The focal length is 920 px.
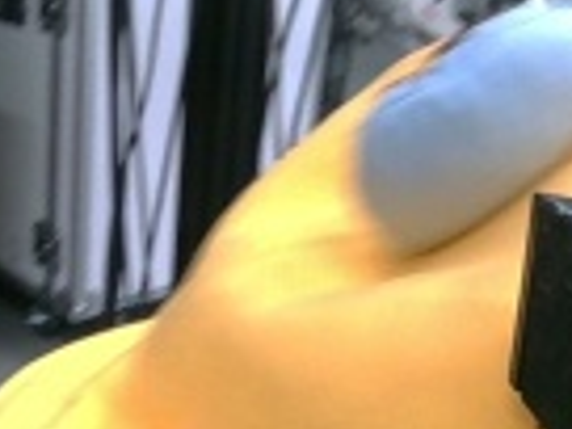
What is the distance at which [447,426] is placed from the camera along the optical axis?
0.419 ft

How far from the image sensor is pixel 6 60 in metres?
1.907

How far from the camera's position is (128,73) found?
0.989 metres

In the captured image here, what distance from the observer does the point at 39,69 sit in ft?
6.025

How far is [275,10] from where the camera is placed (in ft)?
3.750

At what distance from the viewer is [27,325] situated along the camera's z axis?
1.980 m

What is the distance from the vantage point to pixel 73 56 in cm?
175.0

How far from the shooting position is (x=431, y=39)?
2.612 m

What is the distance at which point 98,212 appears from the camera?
1.845 metres
